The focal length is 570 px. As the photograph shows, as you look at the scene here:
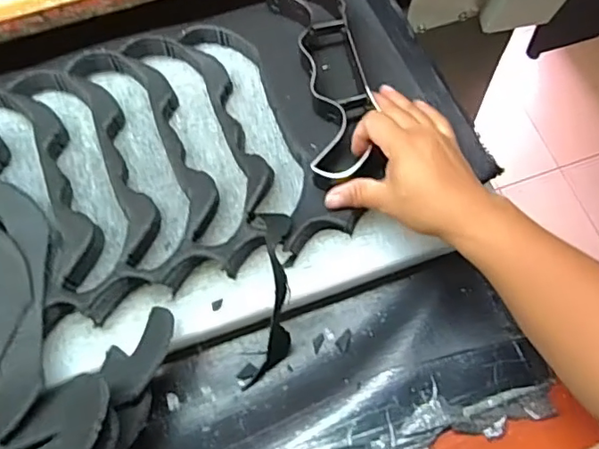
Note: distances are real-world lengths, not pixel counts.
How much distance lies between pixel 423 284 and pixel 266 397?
0.169 metres

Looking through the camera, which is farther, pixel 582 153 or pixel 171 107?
pixel 582 153

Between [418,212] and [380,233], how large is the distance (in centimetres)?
7.4

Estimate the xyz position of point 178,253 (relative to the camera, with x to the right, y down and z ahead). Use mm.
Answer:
(-98, 23, 475)

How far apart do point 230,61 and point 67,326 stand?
0.292 meters

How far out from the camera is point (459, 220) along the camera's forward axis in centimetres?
41.4

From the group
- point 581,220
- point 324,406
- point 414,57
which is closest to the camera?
point 324,406

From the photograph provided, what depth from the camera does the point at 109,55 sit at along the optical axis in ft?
1.796

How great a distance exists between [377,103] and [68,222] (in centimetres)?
28.1

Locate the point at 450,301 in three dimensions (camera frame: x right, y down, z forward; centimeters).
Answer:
(13.5, 6.8, 49.8)

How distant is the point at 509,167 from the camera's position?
5.680 ft

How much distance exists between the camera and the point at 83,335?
0.480m

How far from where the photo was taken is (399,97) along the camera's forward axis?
498mm

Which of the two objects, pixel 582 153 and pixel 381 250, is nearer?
pixel 381 250

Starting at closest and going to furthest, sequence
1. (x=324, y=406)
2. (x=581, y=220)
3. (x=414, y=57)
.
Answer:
(x=324, y=406) < (x=414, y=57) < (x=581, y=220)

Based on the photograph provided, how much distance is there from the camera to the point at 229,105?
555mm

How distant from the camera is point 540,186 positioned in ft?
5.546

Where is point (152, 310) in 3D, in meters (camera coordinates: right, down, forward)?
(-0.121, 0.071, 0.484)

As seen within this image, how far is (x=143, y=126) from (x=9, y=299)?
193mm

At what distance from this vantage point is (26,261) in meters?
0.476

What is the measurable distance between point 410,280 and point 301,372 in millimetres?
128

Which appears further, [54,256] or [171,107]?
[171,107]

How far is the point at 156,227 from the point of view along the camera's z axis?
50.5 centimetres
